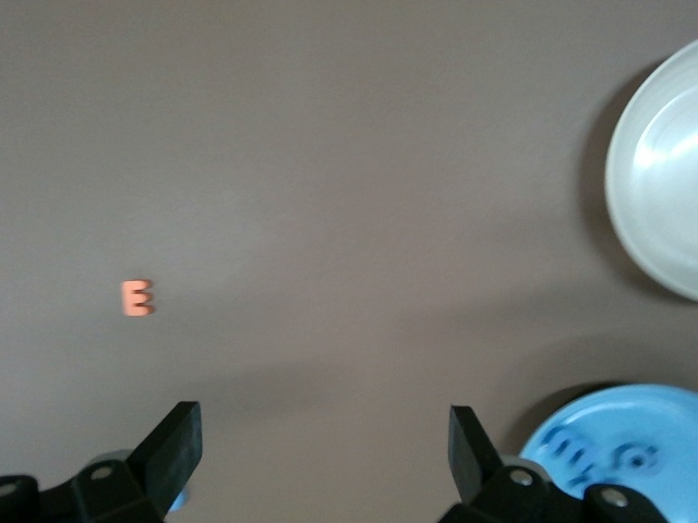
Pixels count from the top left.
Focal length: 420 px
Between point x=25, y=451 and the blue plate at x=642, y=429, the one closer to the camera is the blue plate at x=642, y=429.
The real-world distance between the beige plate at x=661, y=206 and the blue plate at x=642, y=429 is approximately 18.0 cm.
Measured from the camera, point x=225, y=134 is 35.9 cm away.
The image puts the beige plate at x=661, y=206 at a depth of 32.4 cm.
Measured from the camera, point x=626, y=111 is 30.5 cm away.
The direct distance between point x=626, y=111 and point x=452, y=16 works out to 15.0 cm.
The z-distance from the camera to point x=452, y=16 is 33.2 cm.
